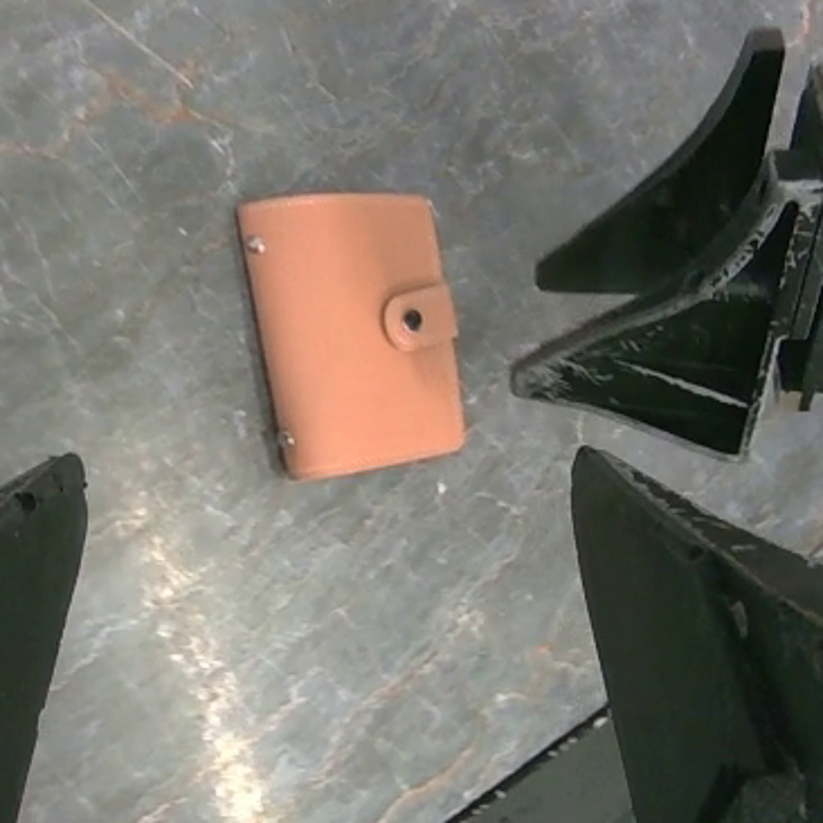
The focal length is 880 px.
the card holder near [356, 318] est. width: 3.1 inches
